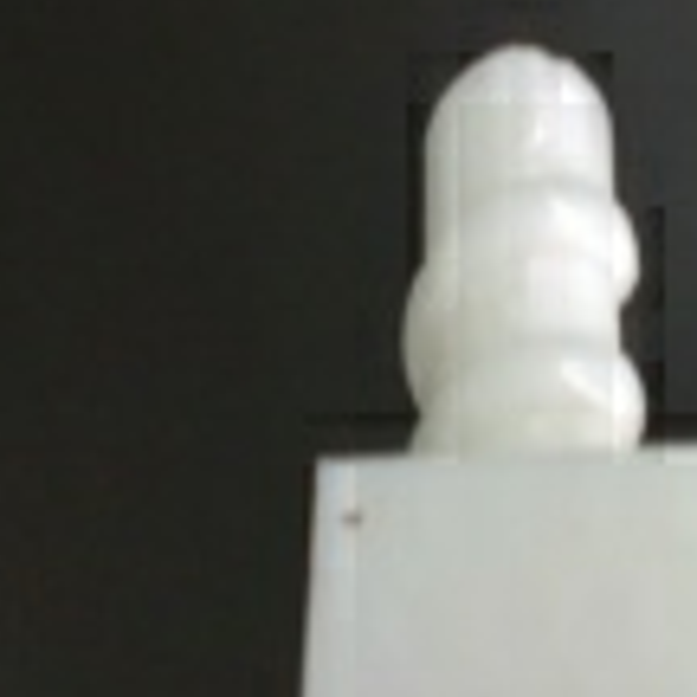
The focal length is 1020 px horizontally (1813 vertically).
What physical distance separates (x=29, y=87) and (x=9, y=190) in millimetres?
13

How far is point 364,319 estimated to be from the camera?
0.727ft

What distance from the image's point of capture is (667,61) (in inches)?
8.63

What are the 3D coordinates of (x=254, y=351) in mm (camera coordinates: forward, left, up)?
(223, 20, 0)

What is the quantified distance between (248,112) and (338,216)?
0.023 metres

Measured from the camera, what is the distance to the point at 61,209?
227mm

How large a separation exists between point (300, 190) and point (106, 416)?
1.94 inches

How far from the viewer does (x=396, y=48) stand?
22.4 cm

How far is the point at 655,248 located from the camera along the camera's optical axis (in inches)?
8.56

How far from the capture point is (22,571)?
224mm

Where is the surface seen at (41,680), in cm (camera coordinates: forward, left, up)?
(22.3, 6.4, -4.0)

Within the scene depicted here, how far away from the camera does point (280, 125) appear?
22.5cm

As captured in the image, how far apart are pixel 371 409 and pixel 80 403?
6.1cm

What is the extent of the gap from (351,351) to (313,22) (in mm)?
41

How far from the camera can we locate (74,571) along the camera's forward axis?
0.224m

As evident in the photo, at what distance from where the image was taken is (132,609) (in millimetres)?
222

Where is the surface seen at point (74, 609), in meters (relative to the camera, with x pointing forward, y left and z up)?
(0.223, 0.058, -0.031)
